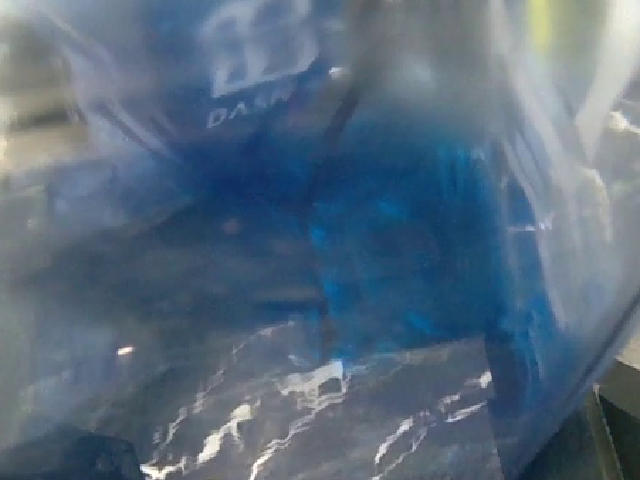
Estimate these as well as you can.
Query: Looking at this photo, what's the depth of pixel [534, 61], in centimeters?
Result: around 18.1 centimeters
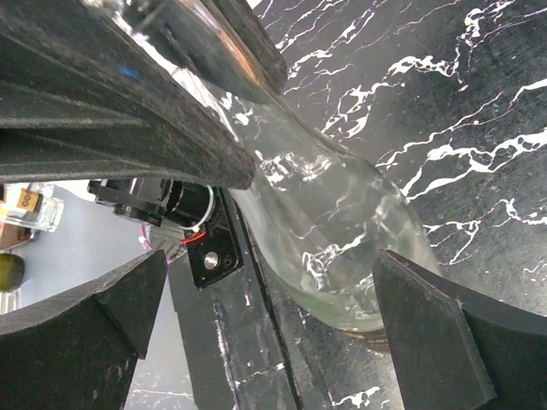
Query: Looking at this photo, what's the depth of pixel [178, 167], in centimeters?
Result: around 10.5 centimeters
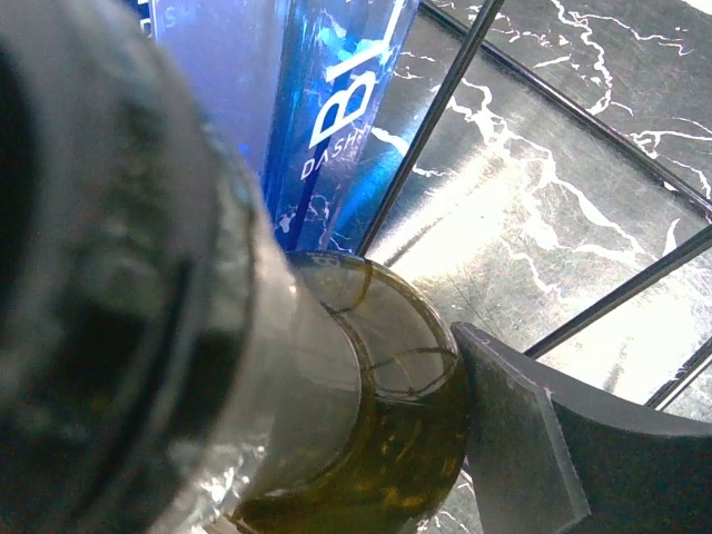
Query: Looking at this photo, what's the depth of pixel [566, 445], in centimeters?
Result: around 8.2 centimeters
